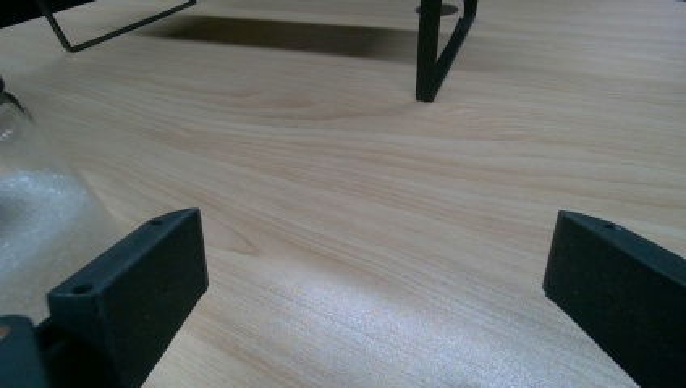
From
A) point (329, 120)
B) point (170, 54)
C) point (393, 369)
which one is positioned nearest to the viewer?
point (393, 369)

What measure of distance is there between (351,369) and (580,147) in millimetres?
203

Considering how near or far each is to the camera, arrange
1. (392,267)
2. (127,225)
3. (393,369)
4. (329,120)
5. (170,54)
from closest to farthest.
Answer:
(393,369), (392,267), (127,225), (329,120), (170,54)

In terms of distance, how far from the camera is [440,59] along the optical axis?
1.095 ft

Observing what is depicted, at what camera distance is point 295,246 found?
0.592 ft

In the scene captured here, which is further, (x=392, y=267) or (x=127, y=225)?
(x=127, y=225)

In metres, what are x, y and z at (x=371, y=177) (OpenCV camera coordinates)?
(0.018, -0.010, 0.218)

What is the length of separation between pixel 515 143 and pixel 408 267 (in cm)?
12.9

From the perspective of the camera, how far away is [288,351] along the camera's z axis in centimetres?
14.0

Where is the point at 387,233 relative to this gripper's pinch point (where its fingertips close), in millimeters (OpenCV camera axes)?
(14, 14, 71)

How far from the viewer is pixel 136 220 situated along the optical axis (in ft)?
0.660

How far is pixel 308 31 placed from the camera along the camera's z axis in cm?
43.0

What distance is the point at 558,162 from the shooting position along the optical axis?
21.8cm

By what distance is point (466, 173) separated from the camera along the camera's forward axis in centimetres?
21.5

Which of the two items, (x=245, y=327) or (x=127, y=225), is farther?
(x=127, y=225)

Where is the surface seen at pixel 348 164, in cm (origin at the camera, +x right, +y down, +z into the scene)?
(0.4, -1.9, 22.9)

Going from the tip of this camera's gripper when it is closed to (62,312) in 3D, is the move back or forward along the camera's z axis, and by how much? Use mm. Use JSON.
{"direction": "back", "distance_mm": 57}

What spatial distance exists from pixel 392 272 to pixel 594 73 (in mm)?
279

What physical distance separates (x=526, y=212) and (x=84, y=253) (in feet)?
0.672

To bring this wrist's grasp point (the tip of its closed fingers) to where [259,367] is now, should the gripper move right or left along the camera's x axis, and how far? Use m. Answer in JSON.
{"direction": "left", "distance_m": 0.041}

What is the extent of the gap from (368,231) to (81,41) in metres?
0.494

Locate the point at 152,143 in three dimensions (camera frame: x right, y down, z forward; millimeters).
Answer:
(-142, -38, 261)

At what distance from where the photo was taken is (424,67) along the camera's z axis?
0.864ft

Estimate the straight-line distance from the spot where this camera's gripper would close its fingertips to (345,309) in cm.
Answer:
6.0

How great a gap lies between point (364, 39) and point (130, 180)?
0.287m

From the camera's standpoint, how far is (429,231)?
18.3 cm
